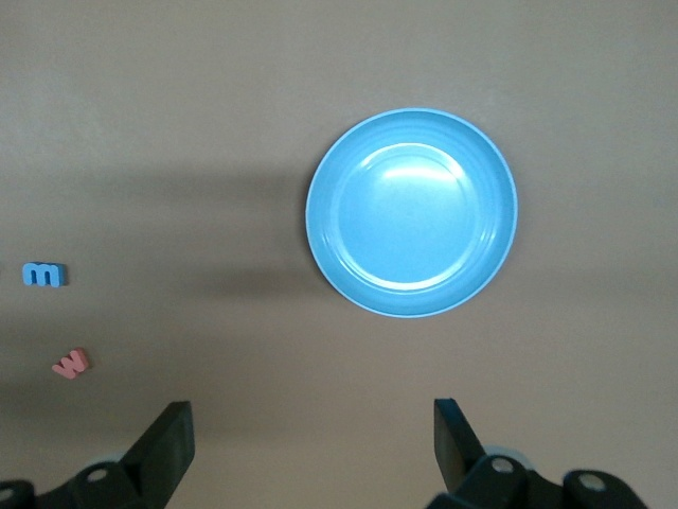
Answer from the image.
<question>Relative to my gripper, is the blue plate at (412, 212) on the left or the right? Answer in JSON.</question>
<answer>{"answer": "right"}</answer>
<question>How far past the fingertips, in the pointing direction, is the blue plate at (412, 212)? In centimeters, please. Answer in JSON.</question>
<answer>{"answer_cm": 24.7}</answer>
